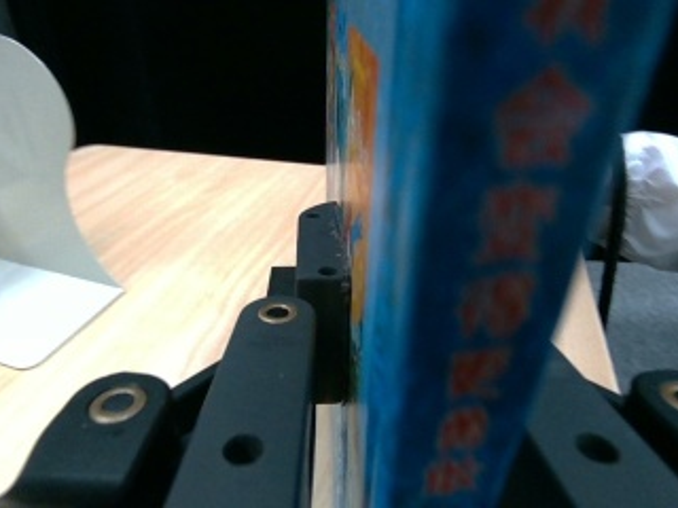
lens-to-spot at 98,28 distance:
107.9 cm
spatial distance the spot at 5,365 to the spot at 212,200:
23.9 cm
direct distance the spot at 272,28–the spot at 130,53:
41.2 cm
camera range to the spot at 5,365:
27.1 cm
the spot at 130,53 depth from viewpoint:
105.8 cm
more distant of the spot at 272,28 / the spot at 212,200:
the spot at 272,28
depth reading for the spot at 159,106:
106.9 cm
